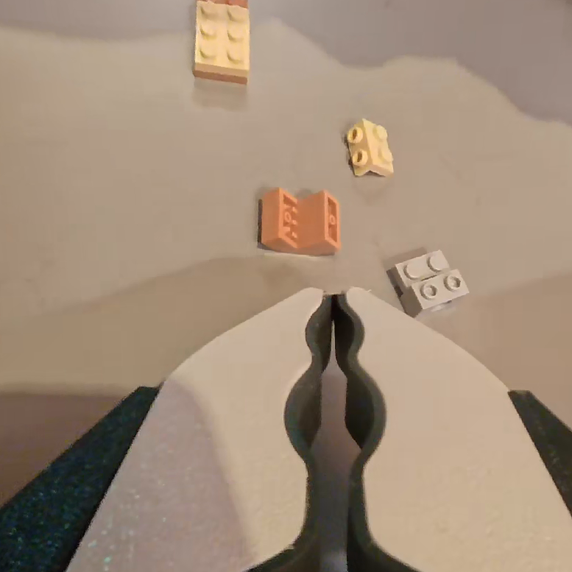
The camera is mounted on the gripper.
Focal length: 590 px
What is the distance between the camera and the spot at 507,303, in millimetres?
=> Depth: 176 millimetres.
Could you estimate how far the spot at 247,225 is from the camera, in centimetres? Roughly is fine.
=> Depth: 17 centimetres.
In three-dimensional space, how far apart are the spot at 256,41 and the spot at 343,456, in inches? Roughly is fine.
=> Around 5 inches, point to point.
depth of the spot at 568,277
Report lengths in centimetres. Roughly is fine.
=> Estimated at 18 centimetres.
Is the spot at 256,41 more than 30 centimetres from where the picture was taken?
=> No.
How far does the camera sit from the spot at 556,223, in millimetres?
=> Maybe 191 millimetres.
